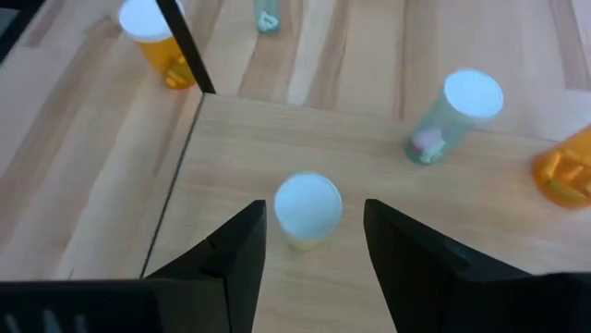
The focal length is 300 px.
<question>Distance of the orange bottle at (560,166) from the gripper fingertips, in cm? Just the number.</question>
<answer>15.8</answer>
